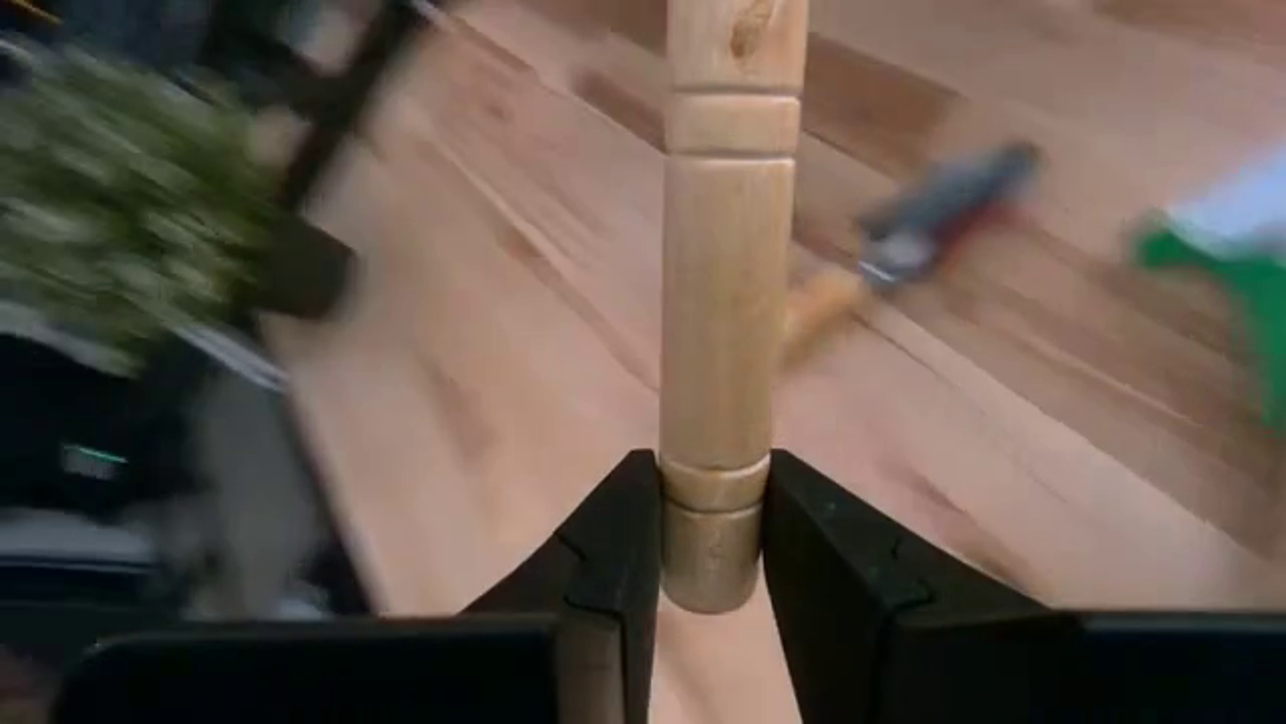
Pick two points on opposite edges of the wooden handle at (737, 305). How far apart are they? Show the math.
True span ≈ 1.6 cm
Endpoints: (662, 304), (785, 307)
Apparent span = √((785 − 662)² + (307 − 304)²) = 123 px
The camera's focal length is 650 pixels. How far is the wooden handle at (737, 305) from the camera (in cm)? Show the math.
Depth = focal length × true span ÷ apparent span = 650 × 1.6 ÷ 123 = 8.5 cm
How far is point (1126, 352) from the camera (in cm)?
21.5
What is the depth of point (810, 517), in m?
0.08
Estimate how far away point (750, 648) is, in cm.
26.2
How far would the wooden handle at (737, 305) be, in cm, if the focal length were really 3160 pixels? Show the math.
Depth = focal length × true span ÷ apparent span = 3160 × 1.6 ÷ 123 = 41.1 cm
